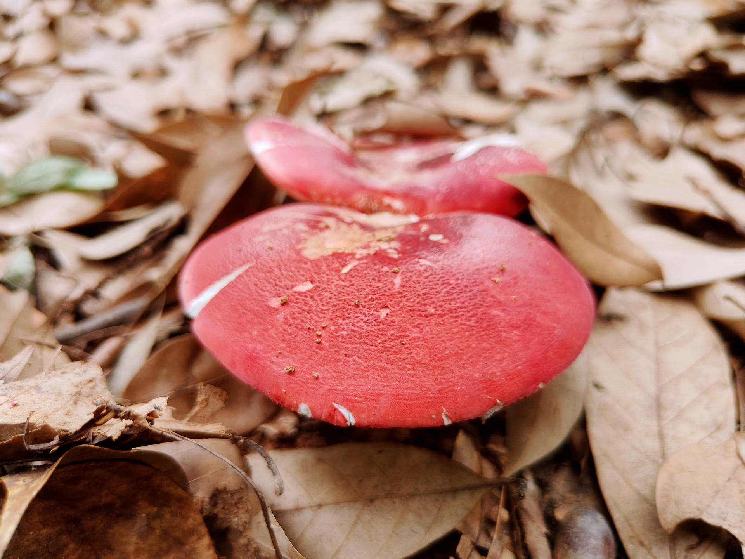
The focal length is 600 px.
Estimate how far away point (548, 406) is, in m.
0.14
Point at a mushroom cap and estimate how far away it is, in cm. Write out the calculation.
Position in the image: (387, 311)
Endpoints: (182, 299), (590, 323)
Size in pixels = sqrt((590 - 182)^2 + (323 - 299)^2) = 409 px
Actual size ≈ 8.6 cm
Distance = focal length * actual size / size in pixels = 600 * 8.6 / 409 = 12.6 cm
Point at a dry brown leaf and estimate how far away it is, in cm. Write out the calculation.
Position in the image: (587, 233)
Endpoints: (520, 174), (643, 283)
Size in pixels = sqrt((643 - 520)^2 + (283 - 174)^2) = 164 px
Actual size ≈ 4.2 cm
Distance = focal length * actual size / size in pixels = 600 * 4.2 / 164 = 15.4 cm
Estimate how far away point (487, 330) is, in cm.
12.1
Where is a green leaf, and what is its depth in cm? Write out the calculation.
Position in the image: (55, 177)
Endpoints: (0, 188), (115, 173)
Size in pixels = sqrt((115 - 0)^2 + (188 - 173)^2) = 116 px
Actual size ≈ 3.9 cm
Distance = focal length * actual size / size in pixels = 600 * 3.9 / 116 = 20.2 cm
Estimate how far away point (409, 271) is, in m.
0.13
